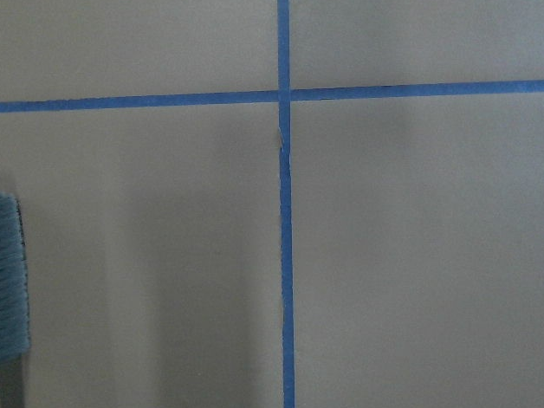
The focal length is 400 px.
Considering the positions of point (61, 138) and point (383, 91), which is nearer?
point (383, 91)

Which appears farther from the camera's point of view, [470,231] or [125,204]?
[125,204]

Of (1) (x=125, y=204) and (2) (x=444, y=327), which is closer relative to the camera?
(2) (x=444, y=327)

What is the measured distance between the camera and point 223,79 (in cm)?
35.7

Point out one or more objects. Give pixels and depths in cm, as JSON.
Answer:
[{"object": "brush bristles", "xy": [7, 273], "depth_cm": 37.1}]

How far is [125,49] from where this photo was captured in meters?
0.364

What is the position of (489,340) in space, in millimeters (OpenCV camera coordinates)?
(186, 117, 342)

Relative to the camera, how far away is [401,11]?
34.4cm

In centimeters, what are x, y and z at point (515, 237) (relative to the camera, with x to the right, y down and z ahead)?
(20.7, 2.9, 34.0)

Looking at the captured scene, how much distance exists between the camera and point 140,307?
0.368 m

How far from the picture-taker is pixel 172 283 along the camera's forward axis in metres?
0.365

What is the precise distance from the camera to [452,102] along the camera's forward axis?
1.121ft

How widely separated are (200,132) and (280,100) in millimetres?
77

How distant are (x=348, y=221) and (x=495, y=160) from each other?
0.440 ft

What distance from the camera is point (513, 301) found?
0.341m

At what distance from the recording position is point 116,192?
1.207ft

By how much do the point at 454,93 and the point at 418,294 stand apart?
0.176 m

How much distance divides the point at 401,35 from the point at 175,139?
0.714ft
